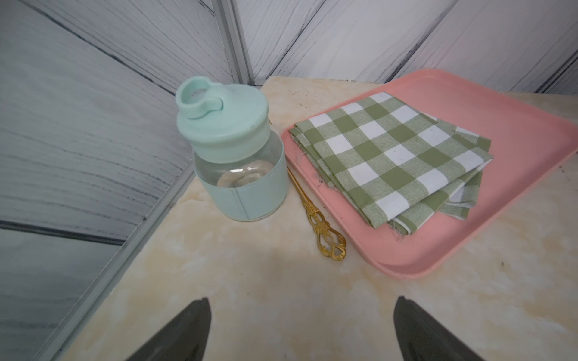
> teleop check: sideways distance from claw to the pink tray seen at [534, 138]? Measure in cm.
28.1 centimetres to the right
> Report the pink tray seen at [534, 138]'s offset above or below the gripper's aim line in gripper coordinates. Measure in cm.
3.4 centimetres up
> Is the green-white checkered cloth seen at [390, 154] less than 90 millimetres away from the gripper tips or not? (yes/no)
No
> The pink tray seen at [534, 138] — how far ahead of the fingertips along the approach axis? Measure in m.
0.177 metres
